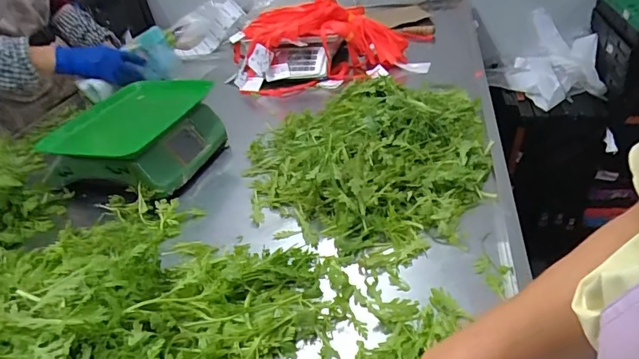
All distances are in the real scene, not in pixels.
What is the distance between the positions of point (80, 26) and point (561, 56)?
56.72 inches

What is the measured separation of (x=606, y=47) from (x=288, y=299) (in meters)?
1.313

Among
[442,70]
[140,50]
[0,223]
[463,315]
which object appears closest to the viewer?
[463,315]

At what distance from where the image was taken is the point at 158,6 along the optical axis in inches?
64.22

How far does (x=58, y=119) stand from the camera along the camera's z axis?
1.070 metres

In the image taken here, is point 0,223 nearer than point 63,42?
Yes

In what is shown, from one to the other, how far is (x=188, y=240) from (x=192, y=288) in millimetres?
135

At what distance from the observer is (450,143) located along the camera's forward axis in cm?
74.4

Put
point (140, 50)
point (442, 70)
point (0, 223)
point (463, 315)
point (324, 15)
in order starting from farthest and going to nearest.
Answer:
point (442, 70) > point (324, 15) > point (140, 50) > point (0, 223) > point (463, 315)

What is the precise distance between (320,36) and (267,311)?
746mm

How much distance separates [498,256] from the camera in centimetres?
56.9

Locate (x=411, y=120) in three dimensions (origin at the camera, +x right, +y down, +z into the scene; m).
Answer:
(0.153, -0.098, 0.749)

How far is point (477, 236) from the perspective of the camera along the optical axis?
1.992 ft

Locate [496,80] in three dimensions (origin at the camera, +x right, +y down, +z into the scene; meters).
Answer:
(0.572, -0.322, 1.463)

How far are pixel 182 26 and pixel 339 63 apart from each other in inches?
22.27

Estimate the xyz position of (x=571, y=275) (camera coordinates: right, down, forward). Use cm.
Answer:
(18.3, 6.9, 32.8)

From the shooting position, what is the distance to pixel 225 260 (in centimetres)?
62.0

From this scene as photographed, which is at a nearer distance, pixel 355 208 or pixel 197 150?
pixel 355 208

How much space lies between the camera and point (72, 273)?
552 mm

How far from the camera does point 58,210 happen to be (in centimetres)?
77.9

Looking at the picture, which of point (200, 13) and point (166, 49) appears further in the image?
point (200, 13)

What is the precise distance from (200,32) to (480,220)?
1.116 meters

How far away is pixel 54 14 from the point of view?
1.089m
